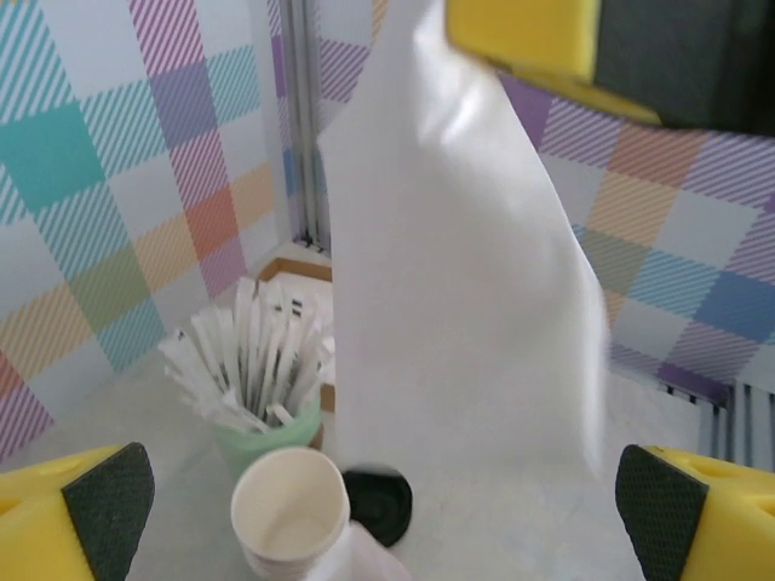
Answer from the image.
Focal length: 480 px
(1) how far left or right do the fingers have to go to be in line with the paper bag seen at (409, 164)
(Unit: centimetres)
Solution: right by 0.7 cm
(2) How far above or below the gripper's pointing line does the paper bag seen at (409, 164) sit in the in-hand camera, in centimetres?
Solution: up by 4.7 cm
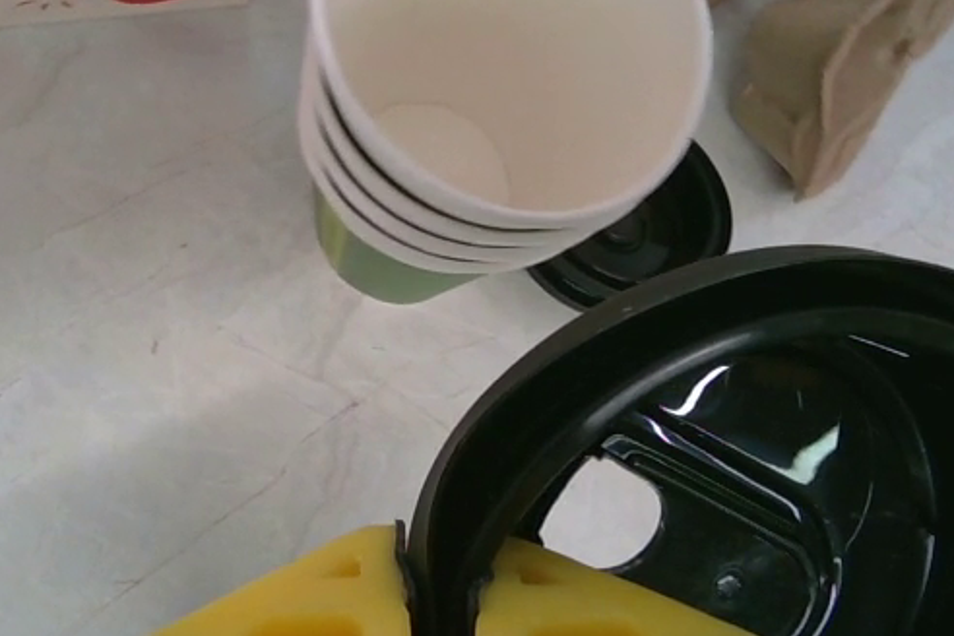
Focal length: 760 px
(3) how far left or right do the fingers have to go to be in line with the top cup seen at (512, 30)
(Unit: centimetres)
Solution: right by 2.0 cm
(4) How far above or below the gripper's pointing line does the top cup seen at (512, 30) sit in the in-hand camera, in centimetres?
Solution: up by 4.5 cm
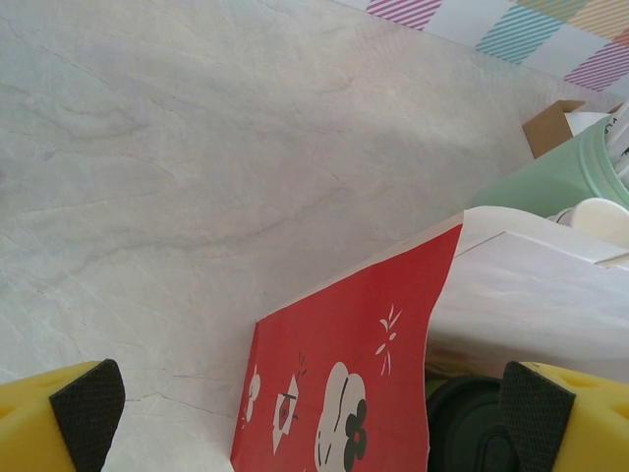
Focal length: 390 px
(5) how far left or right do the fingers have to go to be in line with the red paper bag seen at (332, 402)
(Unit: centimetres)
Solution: right by 0.8 cm
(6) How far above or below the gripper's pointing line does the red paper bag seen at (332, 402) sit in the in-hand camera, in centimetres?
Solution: down by 4.4 cm
